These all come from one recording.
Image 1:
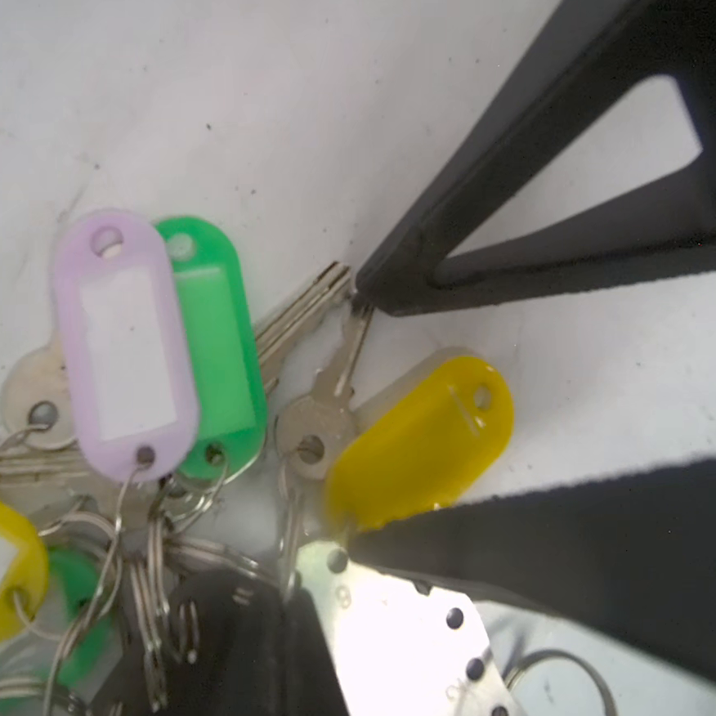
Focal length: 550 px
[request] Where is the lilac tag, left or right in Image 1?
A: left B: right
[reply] A
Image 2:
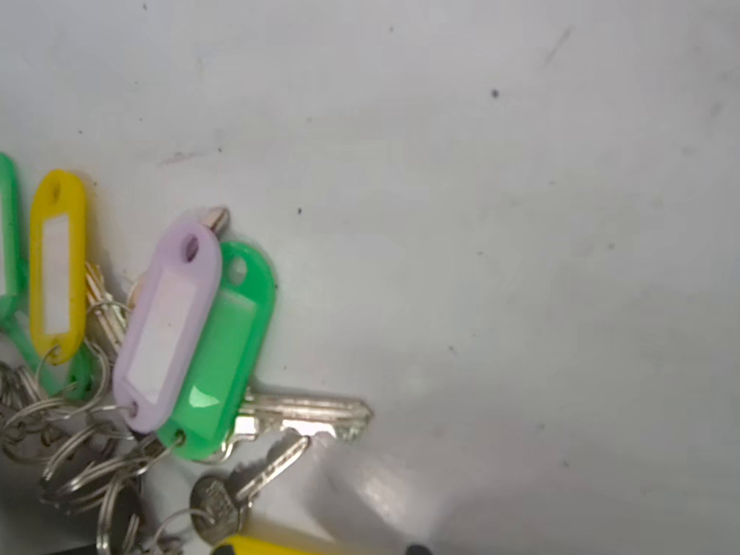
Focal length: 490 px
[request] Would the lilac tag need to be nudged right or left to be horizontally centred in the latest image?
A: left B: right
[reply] B
